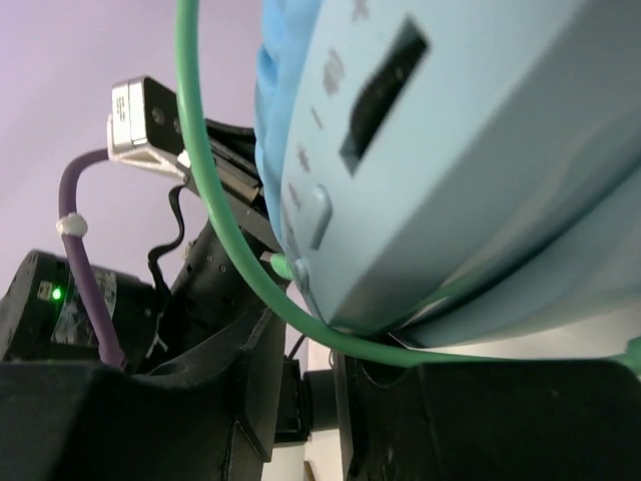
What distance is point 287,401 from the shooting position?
0.39m

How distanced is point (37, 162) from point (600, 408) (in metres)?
0.70

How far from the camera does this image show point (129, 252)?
0.62m

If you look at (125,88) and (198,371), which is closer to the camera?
(198,371)

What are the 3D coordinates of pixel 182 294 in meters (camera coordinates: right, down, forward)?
(-0.075, 0.027, 0.211)

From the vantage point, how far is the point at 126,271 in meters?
0.63

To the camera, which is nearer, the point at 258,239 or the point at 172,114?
the point at 258,239

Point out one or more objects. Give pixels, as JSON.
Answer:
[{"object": "green cable", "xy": [230, 236]}]

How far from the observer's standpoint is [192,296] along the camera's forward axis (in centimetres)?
20.8

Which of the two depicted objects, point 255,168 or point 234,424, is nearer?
point 234,424

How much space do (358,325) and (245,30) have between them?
0.61m

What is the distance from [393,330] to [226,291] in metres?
0.13

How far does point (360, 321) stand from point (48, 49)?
66.4 cm

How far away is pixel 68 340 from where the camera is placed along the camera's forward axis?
169mm

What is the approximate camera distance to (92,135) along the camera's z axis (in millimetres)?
576

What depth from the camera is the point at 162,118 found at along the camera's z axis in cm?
23.1

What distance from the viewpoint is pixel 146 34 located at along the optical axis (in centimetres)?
56.2

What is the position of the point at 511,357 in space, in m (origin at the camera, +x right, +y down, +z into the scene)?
(0.095, 0.057, 0.197)
